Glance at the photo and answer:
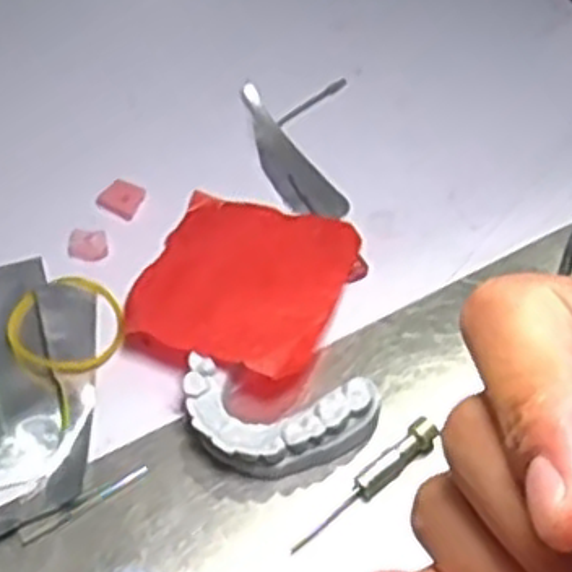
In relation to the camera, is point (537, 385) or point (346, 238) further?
point (346, 238)

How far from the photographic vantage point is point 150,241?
0.373m

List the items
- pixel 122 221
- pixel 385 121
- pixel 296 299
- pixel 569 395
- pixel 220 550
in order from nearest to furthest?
pixel 569 395, pixel 220 550, pixel 296 299, pixel 122 221, pixel 385 121

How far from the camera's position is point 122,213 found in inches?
14.92

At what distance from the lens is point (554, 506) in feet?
0.500

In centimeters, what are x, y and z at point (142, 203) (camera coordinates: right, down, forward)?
(-5.7, -3.3, 38.3)

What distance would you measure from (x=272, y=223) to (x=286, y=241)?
1.3cm

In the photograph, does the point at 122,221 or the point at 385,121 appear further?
the point at 385,121

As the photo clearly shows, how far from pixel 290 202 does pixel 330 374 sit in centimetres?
8.0

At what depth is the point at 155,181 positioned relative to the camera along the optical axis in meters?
0.390

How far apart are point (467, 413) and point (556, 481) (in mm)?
33

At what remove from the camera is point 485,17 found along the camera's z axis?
1.522ft

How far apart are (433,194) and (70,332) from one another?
154 mm

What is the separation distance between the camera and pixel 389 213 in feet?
1.260

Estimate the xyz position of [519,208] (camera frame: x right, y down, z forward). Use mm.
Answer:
(94, -31, 387)

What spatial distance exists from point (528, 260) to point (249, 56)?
0.519 feet

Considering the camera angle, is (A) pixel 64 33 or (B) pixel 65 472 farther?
(A) pixel 64 33

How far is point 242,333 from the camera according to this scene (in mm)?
330

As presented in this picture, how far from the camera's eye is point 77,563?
297 millimetres

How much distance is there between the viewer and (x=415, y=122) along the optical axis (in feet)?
1.385

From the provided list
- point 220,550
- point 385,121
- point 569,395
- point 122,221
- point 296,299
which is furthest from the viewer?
point 385,121

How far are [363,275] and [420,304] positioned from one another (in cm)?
2.4

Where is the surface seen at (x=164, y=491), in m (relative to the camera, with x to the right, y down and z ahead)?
(-0.039, 0.066, 0.312)
